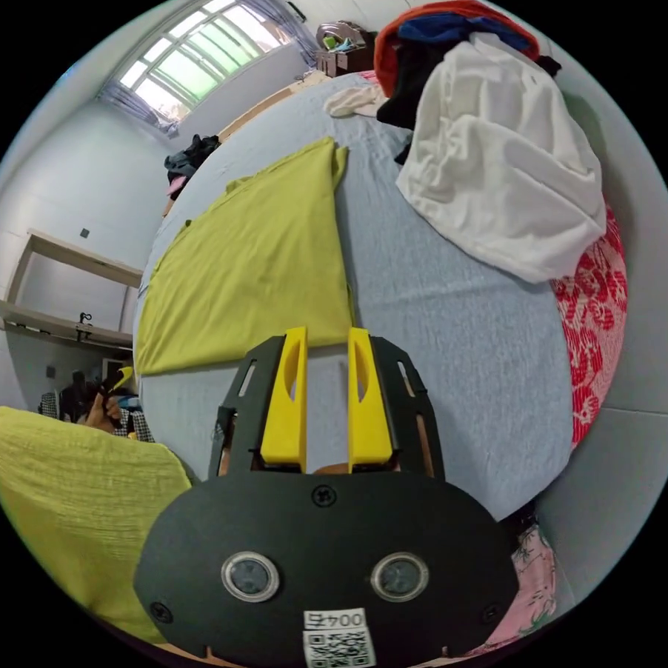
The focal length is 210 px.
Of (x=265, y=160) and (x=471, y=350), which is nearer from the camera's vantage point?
(x=471, y=350)

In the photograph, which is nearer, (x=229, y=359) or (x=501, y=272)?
(x=501, y=272)

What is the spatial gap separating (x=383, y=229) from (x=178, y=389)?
0.62m

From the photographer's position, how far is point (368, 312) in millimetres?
284

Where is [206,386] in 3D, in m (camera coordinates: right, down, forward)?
(-0.289, 0.117, 0.406)

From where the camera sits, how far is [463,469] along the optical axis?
0.19 meters

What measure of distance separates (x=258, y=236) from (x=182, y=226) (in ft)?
1.81

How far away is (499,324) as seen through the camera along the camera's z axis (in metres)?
0.21

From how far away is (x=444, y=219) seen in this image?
243 millimetres

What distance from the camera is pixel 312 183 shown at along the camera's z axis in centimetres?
36.5

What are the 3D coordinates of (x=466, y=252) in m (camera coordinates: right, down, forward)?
(0.180, -0.111, 0.238)

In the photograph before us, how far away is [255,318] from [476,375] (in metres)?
0.35

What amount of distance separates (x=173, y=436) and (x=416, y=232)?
757 mm

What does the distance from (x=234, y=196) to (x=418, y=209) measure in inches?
21.72

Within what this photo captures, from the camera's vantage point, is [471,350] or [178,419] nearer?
[471,350]

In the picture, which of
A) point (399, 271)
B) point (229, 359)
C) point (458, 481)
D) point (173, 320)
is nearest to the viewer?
point (458, 481)

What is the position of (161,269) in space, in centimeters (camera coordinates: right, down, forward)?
(-73.6, -28.0, 67.3)

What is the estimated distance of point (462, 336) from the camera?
227 millimetres

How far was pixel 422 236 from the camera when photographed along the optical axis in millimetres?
269

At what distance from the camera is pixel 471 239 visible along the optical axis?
22.5cm

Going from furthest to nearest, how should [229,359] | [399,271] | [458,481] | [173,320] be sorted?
[173,320], [229,359], [399,271], [458,481]

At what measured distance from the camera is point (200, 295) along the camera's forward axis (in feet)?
1.56

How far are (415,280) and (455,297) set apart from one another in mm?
58
